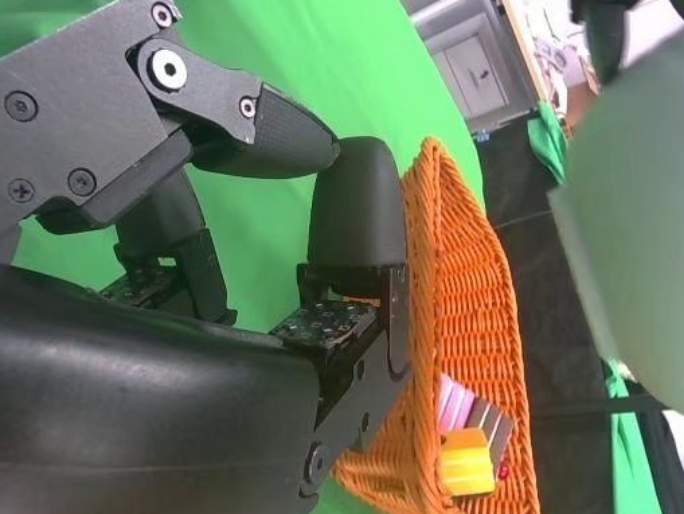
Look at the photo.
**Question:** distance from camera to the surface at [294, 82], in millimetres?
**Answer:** approx. 425 millimetres

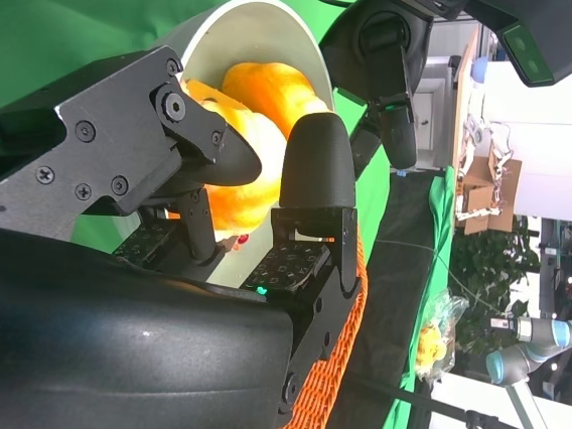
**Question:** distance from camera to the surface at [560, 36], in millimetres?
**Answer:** approx. 249 millimetres

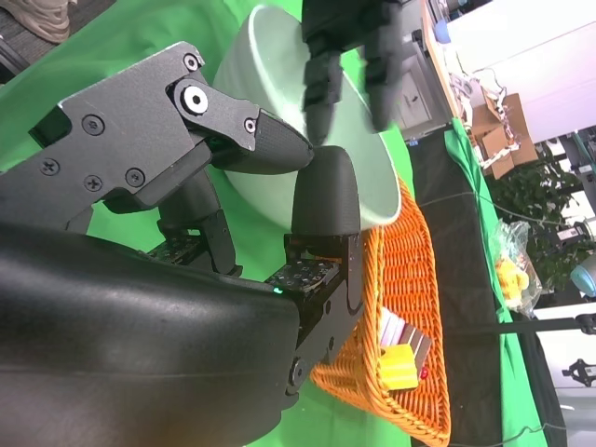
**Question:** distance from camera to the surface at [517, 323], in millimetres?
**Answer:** approx. 768 millimetres

